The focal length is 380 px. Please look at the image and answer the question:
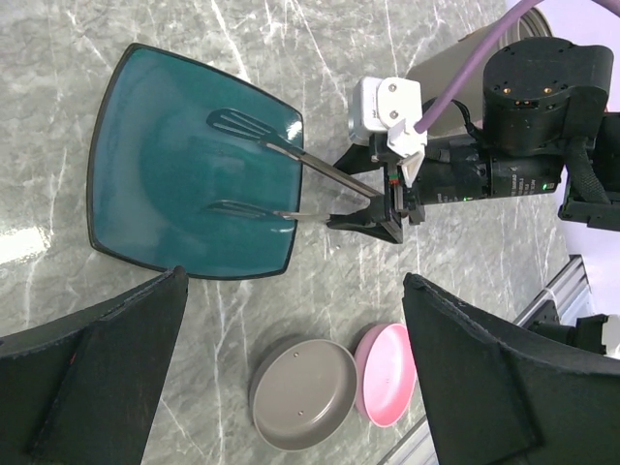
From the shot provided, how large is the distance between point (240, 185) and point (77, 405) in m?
0.285

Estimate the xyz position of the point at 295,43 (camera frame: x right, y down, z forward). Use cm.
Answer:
(-1.4, -21.5, 42.3)

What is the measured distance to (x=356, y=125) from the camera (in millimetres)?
256

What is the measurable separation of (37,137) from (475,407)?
0.325 meters

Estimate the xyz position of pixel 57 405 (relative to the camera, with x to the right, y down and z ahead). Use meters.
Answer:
(-0.050, 0.034, 0.075)

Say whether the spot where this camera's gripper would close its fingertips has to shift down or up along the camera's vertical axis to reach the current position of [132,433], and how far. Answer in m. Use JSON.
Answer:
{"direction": "down", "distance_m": 0.038}

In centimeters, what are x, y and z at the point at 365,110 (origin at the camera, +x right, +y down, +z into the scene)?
(3.7, -8.1, 24.8)

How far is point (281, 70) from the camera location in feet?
1.339

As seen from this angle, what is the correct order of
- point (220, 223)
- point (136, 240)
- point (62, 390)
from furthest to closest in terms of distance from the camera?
point (220, 223), point (136, 240), point (62, 390)

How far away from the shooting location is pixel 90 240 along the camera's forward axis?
0.272 m

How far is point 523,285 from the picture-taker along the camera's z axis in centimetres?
67.3

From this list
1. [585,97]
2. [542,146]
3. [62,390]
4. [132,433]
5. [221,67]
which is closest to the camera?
[62,390]

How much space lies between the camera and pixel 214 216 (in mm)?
336

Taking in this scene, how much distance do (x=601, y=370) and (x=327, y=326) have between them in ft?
1.216

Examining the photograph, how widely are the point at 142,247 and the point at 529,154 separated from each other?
0.298 meters

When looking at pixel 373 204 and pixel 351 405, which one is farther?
pixel 351 405

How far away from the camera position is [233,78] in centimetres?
35.3

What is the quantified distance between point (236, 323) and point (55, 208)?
17.5 centimetres

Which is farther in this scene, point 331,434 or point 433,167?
point 331,434

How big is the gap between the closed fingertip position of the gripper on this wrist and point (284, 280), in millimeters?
242

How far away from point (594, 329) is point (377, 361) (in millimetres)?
366

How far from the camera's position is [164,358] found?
128mm

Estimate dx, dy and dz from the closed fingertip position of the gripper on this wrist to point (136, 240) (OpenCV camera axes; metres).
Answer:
(-0.128, -0.013, 0.143)

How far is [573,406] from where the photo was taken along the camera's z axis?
53 millimetres

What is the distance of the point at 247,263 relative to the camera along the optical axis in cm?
34.3

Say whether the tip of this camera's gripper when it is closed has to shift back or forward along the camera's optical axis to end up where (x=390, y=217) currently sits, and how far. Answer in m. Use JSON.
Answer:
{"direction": "forward", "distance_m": 0.146}

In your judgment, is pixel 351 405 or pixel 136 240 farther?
pixel 351 405
